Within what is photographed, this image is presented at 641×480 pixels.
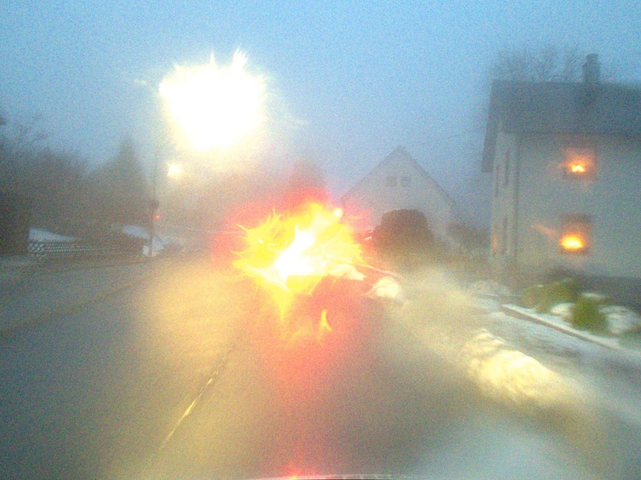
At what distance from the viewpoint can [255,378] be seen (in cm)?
708

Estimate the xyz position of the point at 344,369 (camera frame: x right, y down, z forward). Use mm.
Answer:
(285, 1474, 7722)

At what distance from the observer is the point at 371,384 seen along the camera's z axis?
7.03 meters

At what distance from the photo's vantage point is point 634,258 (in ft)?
77.5

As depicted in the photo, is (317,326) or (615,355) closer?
(615,355)

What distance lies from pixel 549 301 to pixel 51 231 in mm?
26597

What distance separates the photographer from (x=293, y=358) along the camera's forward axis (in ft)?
26.6

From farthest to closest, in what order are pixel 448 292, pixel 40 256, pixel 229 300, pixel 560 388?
pixel 40 256 → pixel 448 292 → pixel 229 300 → pixel 560 388

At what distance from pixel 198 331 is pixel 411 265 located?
529 inches

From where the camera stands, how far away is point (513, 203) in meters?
24.8

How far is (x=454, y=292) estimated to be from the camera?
17460 millimetres

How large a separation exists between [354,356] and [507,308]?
19.3 ft

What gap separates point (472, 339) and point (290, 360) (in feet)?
7.80

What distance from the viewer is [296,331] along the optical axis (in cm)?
1052

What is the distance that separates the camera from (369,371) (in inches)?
294

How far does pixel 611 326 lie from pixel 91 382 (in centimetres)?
721

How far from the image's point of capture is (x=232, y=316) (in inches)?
480

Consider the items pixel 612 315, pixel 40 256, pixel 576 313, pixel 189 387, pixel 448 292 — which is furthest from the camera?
pixel 40 256

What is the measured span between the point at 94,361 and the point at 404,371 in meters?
3.70

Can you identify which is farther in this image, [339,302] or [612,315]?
[339,302]

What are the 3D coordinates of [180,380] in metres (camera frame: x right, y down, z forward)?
(-1.50, 1.43, 6.96)

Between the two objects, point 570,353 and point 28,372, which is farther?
point 570,353

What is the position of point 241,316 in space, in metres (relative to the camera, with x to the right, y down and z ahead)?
(-1.50, 1.39, 12.45)
